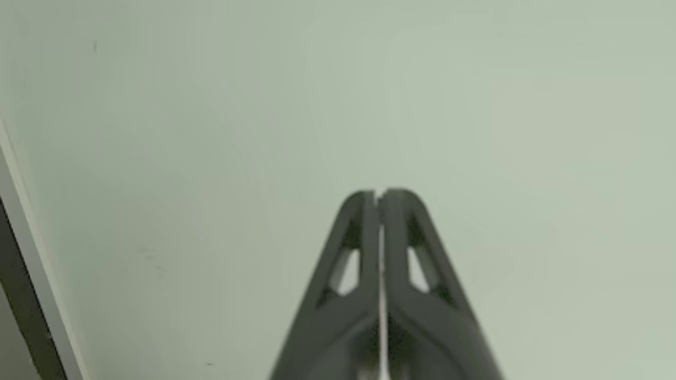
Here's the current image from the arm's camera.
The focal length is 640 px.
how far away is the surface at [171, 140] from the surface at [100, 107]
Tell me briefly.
Around 8.4 cm, point to point.
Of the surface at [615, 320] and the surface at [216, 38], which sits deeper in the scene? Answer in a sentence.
The more distant is the surface at [615, 320].
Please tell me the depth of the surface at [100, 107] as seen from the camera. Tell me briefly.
Estimated at 70.4 cm.
